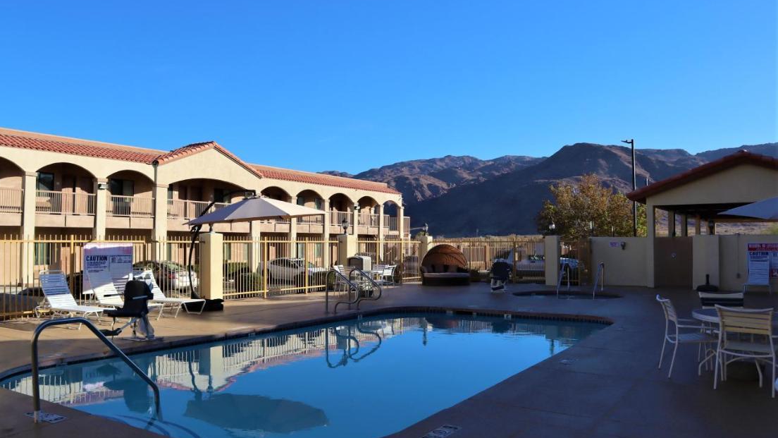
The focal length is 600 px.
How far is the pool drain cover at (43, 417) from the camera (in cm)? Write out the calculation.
Edges: (25, 415), (65, 417)
True size ~ 36.9 cm
Apparent size = sqrt((65 - 25)**2 + (417 - 415)**2) = 40 px
Depth = focal length * true size / apparent size = 600 * 36.9 / 40 = 553.5 cm
